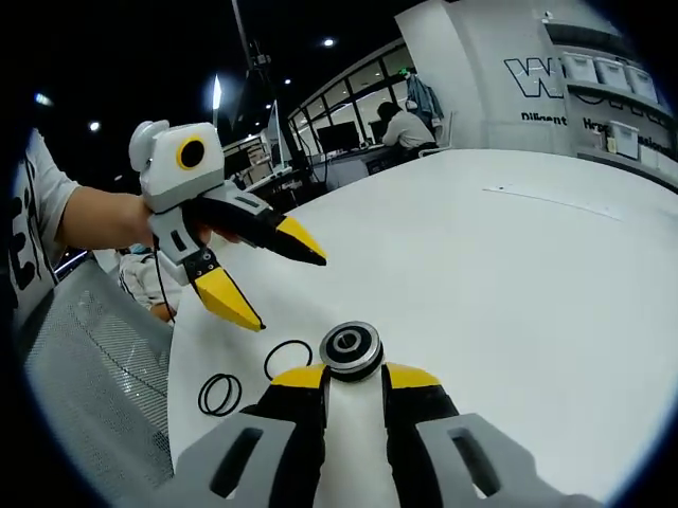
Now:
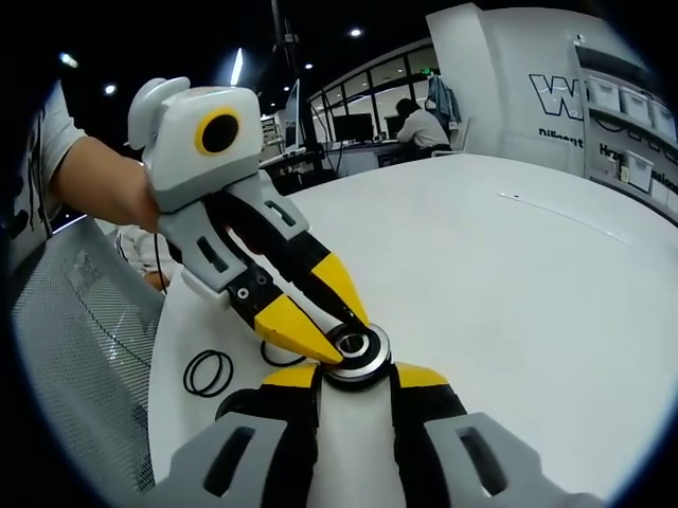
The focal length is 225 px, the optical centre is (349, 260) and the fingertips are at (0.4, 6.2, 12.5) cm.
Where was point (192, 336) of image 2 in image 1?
[202, 361]
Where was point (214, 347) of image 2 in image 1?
[223, 371]
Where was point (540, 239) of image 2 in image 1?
[527, 229]
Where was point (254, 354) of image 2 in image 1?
[259, 372]
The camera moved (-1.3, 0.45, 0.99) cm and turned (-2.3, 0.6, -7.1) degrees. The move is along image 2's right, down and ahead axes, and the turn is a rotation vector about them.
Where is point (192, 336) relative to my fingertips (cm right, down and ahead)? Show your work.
In image 1: (202, 361)
Lens distortion: too large to triangulate
Estimated depth ≈ 17.1 cm
Right of the camera ≈ -15.3 cm
Down from the camera ≈ 7.4 cm
Offset = (right, down, depth) − fingertips = (-15.3, 7.4, 17.1) − (0.4, 6.2, 12.5) = (-15.7, 1.2, 4.6) cm
Is that point where the fingertips would close? no
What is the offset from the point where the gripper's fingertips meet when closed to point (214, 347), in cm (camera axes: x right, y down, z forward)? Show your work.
In image 1: (223, 371)
Lens distortion: too large to triangulate
Estimated depth ≈ 15.7 cm
Right of the camera ≈ -11.5 cm
Down from the camera ≈ 7.5 cm
Offset = (right, down, depth) − fingertips = (-11.5, 7.5, 15.7) − (0.4, 6.2, 12.5) = (-11.9, 1.3, 3.2) cm
Is that point where the fingertips would close? no
